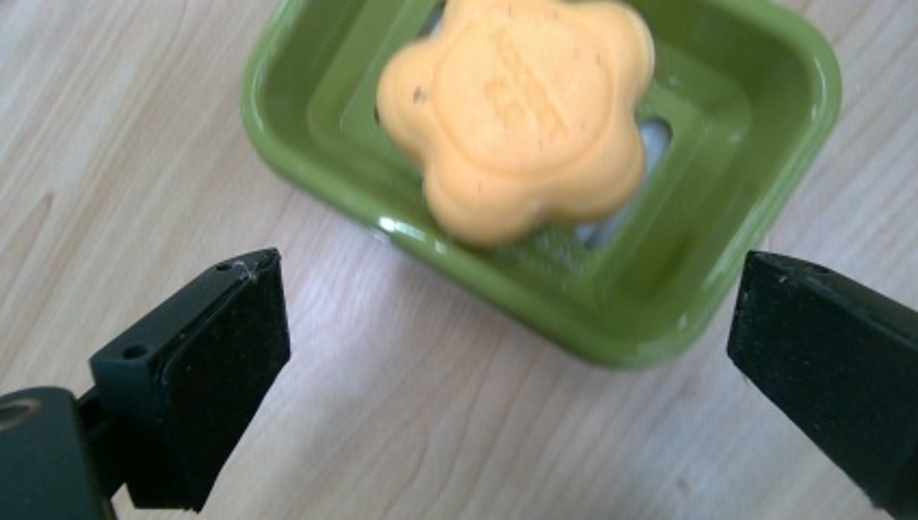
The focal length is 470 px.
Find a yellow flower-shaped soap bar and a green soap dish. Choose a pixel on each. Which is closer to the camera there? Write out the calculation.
Yellow flower-shaped soap bar: at (507, 96), depth ≈ 9.6 cm
Green soap dish: at (620, 297), depth ≈ 12.3 cm
Compare the depths: 9.6 < 12.3
Answer: yellow flower-shaped soap bar
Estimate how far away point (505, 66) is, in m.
0.10
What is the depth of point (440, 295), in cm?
14.9
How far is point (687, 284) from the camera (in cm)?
11.0
